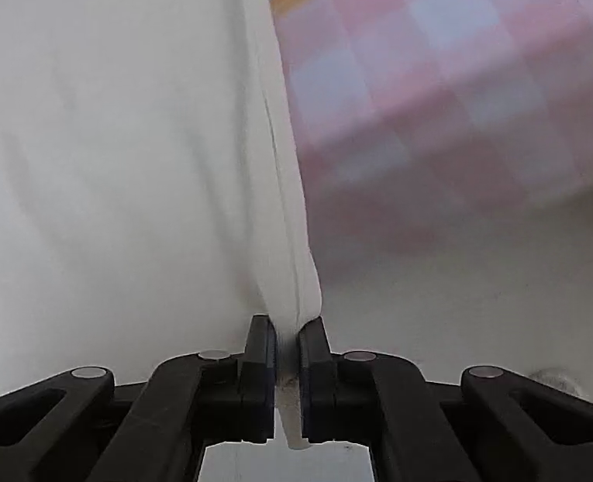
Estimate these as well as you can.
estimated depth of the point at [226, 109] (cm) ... 19.3
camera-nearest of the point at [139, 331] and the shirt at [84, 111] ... point at [139, 331]
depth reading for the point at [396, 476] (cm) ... 6.4
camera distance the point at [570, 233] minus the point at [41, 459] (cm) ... 66.8
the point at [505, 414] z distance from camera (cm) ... 7.4
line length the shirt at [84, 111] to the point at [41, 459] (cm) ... 20.8
